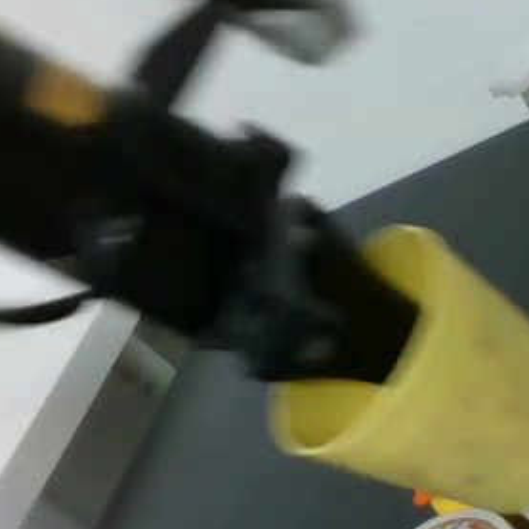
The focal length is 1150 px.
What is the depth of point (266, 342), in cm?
34.3
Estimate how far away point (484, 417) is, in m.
0.372
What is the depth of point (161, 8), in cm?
67.7
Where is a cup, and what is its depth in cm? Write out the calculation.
Pixel: (459, 394)
Endpoints: (393, 484), (509, 302)
Size in the image = sqrt((509 - 393)^2 + (484 - 302)^2) = 216 px
Real size ≈ 7.2 cm
Depth = focal length * real size / size in the image = 1150 * 7.2 / 216 = 38.3 cm
